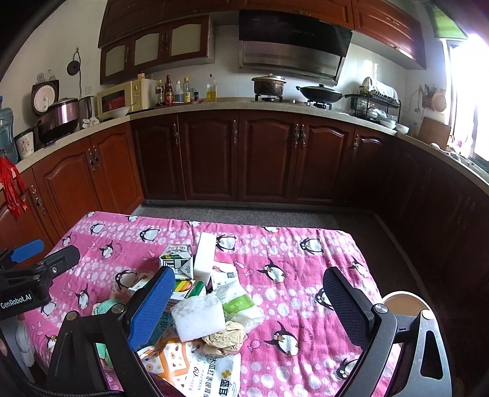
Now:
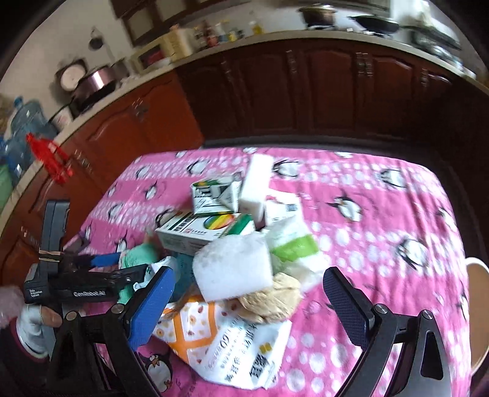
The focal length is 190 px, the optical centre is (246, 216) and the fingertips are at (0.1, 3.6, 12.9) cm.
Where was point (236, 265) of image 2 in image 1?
[203, 315]
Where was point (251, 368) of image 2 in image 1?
[219, 389]
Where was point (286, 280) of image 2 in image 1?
[234, 325]
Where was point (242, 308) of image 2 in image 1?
[205, 345]
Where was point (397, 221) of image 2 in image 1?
[314, 279]
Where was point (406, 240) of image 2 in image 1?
[322, 291]
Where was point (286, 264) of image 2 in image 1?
[231, 315]
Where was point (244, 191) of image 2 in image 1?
[196, 262]
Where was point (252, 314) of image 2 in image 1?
[214, 348]
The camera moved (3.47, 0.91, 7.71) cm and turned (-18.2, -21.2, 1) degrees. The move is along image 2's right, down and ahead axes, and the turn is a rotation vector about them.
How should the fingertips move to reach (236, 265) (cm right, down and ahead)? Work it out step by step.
Same point in image 1: (203, 315)
Lens distortion: too large to triangulate
Estimated depth ≈ 13.4 cm
Right of the camera = (x - centre x) * depth / focal length = (236 - 246) * 13.4 / 190 = -0.7 cm
Down from the camera = (y - centre y) * depth / focal length = (265 - 216) * 13.4 / 190 = 3.5 cm
Offset = (right, down, depth) - fingertips = (-0.7, 3.5, 13.4) - (0.1, 3.6, 12.9) = (-0.8, -0.1, 0.5) cm
Is that point where the fingertips would close? yes
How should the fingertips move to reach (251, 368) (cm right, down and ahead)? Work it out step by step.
Same point in image 1: (219, 389)
Lens distortion: too large to triangulate
Estimated depth ≈ 13.1 cm
Right of the camera ≈ 0.5 cm
Down from the camera ≈ 13.7 cm
Offset = (right, down, depth) - fingertips = (0.5, 13.7, 13.1) - (0.1, 3.6, 12.9) = (0.4, 10.1, 0.2) cm
Is that point where the fingertips would close? no
